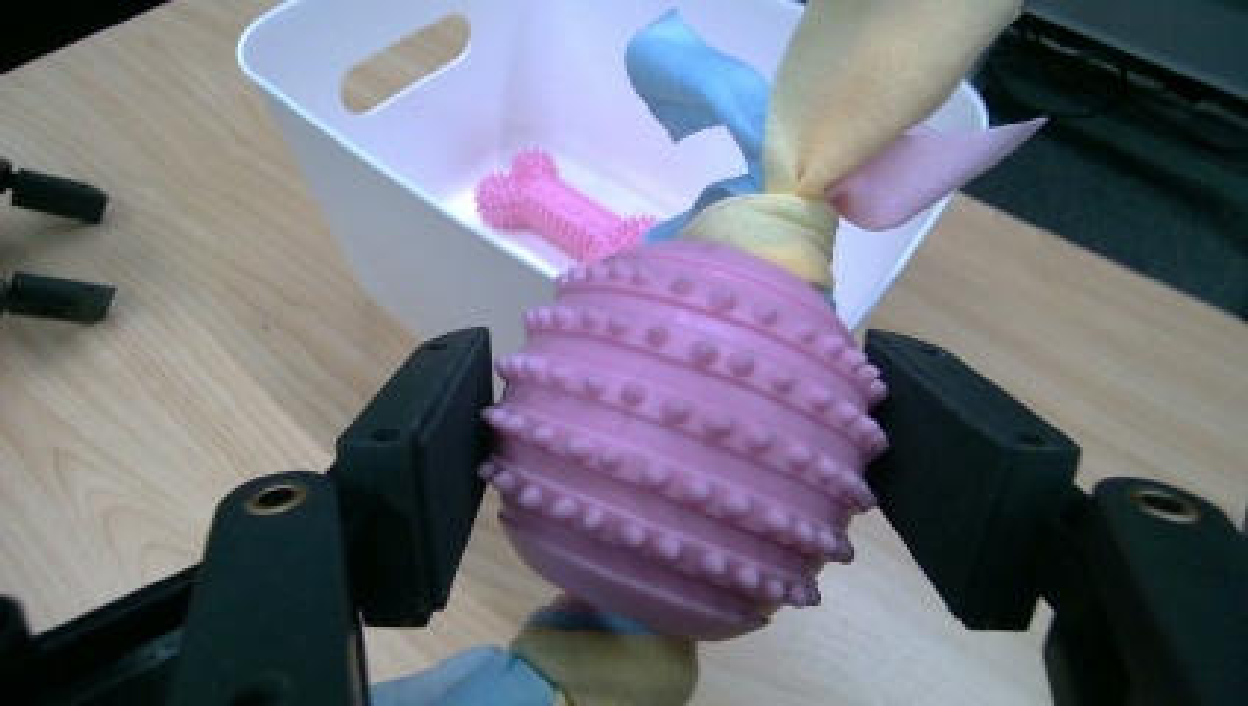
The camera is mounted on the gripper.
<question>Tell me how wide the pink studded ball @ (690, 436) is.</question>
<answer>Approximately 52 mm</answer>
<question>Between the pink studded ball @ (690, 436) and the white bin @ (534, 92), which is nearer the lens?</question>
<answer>The pink studded ball</answer>
